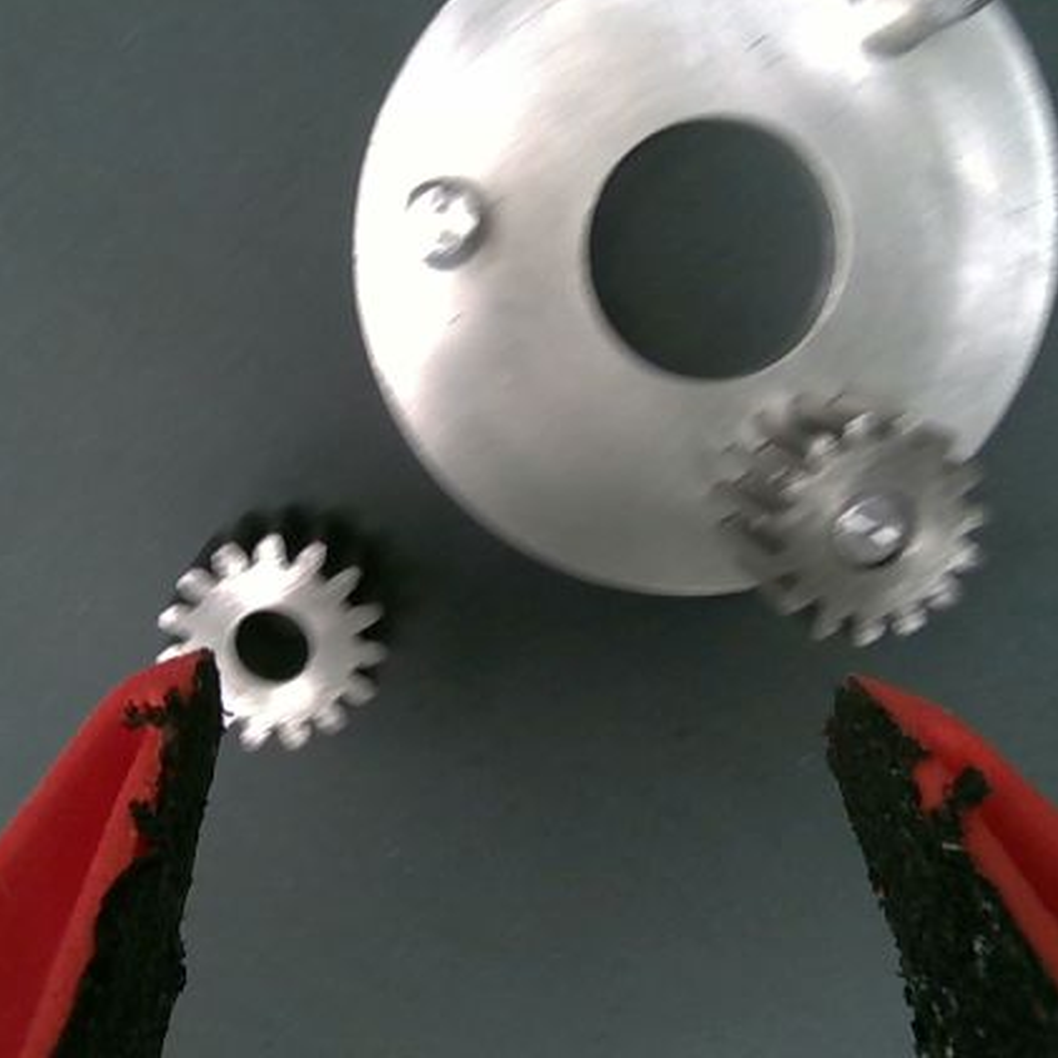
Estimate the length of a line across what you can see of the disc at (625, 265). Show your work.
Physical span ≈ 13.5 cm
Edges: (393, 406), (1017, 28)
Span in the image = √((1017 − 393)² + (406 − 28)²) = 730 px
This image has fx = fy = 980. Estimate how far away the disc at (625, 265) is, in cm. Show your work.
Distance = focal length × physical span ÷ span in the image = 980 × 13.5 ÷ 730 = 18.1 cm
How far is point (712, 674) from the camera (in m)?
0.207
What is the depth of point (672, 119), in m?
0.179
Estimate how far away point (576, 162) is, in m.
0.179
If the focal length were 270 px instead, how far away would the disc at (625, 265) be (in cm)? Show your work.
Distance = focal length × physical span ÷ span in the image = 270 × 13.5 ÷ 730 = 5.0 cm
